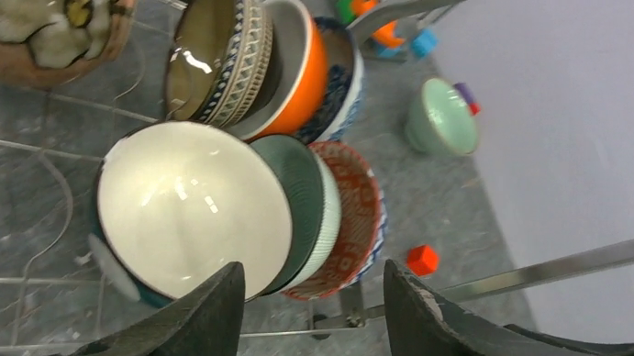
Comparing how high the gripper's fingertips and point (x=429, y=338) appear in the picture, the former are higher.
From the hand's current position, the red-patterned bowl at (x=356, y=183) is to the right.
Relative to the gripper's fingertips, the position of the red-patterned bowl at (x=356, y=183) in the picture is higher.
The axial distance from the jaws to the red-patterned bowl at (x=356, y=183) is 0.11 m.
